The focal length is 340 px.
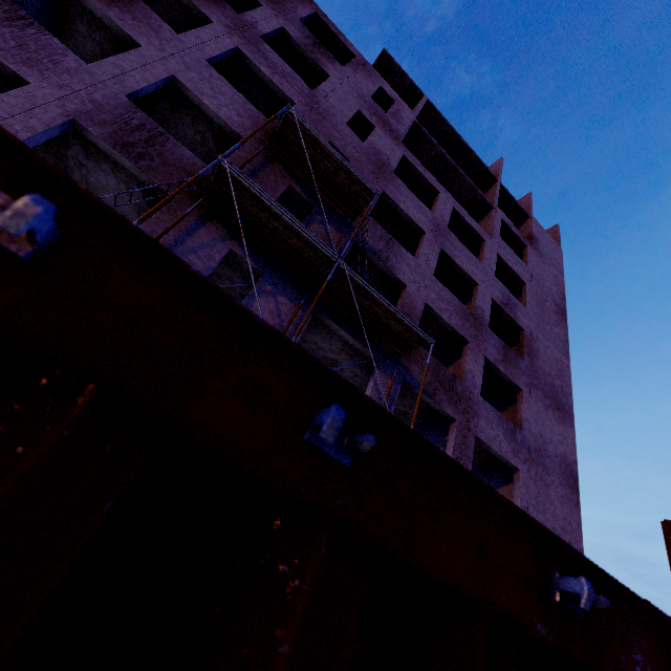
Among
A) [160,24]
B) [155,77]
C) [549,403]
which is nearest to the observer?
[155,77]

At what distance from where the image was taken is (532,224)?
1004 inches

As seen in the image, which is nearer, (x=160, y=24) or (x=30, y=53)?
(x=30, y=53)

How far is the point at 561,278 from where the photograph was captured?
975 inches

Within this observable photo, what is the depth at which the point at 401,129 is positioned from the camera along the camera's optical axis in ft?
61.2

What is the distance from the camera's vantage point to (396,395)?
37.6 feet

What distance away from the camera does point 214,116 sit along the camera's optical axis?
37.7 ft

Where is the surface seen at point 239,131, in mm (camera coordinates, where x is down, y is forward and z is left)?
(-7099, 11680, 3340)

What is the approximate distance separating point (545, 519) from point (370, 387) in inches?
384

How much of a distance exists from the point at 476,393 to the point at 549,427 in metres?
5.56

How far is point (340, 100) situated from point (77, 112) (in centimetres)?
1160

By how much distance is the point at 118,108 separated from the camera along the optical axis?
9.39 metres

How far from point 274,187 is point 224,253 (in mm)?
3595

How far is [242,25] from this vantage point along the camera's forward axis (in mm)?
13891

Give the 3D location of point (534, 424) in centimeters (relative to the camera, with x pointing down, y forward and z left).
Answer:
(415, 1570, -930)

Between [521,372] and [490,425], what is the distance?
4.51 meters

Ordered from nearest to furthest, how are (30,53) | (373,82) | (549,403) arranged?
(30,53) < (549,403) < (373,82)

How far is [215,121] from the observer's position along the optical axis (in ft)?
38.0

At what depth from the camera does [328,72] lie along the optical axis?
647 inches

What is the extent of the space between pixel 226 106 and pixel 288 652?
14.7 meters

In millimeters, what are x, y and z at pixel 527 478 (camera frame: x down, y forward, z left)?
(5955, 13961, -8006)

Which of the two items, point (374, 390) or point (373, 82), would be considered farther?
point (373, 82)

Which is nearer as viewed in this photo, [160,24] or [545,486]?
[160,24]
